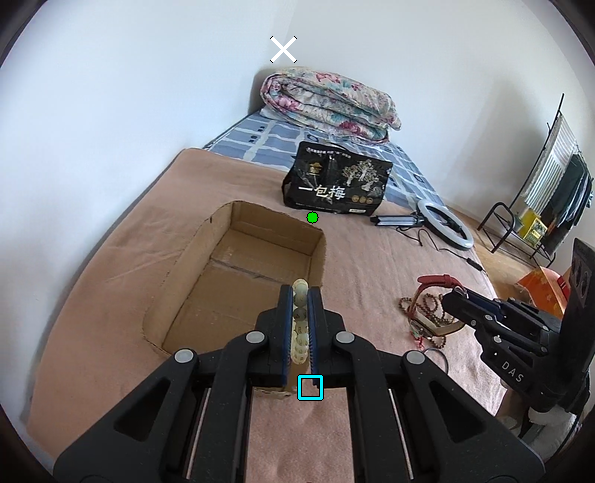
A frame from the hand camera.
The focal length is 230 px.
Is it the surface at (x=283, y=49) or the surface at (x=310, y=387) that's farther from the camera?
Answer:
surface at (x=283, y=49)
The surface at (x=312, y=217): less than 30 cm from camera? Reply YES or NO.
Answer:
NO.
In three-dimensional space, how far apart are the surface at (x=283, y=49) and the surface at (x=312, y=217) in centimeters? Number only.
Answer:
136
